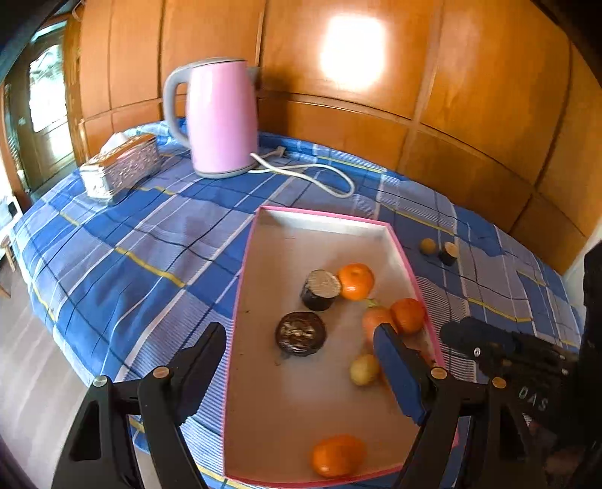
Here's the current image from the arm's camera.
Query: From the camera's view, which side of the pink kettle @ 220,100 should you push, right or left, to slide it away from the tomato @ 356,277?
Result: right
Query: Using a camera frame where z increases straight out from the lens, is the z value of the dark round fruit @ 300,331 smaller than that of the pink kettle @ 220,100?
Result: yes
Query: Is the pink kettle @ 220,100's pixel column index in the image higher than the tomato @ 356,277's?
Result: no
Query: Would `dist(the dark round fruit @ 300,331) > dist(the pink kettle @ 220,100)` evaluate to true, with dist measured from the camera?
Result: no
